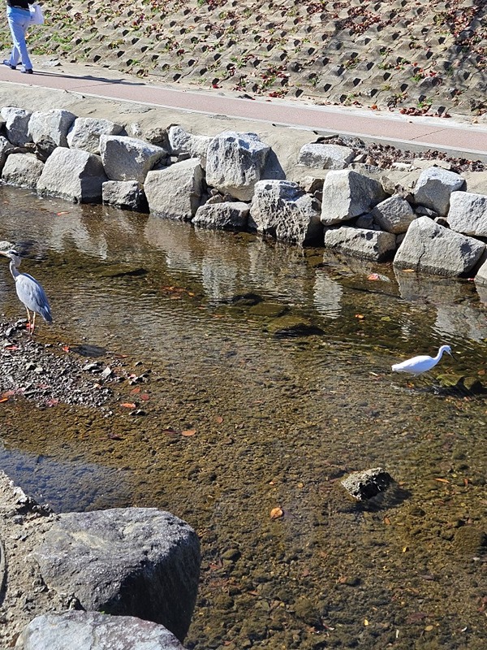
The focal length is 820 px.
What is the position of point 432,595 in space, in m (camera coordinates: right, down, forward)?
(0.90, 1.30, 3.94)

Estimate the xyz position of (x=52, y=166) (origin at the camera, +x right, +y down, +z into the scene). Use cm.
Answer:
(-270, -223, 1162)

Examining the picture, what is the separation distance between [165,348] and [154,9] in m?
13.2

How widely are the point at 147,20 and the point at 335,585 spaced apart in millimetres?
15763

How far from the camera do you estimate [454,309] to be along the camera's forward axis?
7633 mm

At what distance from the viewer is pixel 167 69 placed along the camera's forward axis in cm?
1571

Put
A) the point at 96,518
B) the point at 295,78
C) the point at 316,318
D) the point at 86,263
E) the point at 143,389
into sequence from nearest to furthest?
the point at 96,518 < the point at 143,389 < the point at 316,318 < the point at 86,263 < the point at 295,78

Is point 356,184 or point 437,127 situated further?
point 437,127

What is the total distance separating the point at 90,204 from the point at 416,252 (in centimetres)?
476

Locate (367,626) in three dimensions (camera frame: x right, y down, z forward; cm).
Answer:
(56, 136, 372)

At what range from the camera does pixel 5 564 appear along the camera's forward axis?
3455 mm

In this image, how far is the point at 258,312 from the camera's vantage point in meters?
7.42

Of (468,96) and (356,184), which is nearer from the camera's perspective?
(356,184)

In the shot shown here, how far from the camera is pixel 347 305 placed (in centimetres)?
768

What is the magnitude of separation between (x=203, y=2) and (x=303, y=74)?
14.3 ft

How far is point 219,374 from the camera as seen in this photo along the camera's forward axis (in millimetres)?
6125

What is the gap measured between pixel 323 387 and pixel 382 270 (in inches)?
119

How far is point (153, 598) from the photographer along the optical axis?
3.33 meters

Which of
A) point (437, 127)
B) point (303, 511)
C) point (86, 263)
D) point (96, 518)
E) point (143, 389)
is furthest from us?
point (437, 127)

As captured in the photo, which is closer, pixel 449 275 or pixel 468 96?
pixel 449 275

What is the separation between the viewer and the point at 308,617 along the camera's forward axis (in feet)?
12.3

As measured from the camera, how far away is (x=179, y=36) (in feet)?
53.9

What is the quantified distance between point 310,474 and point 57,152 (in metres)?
8.05
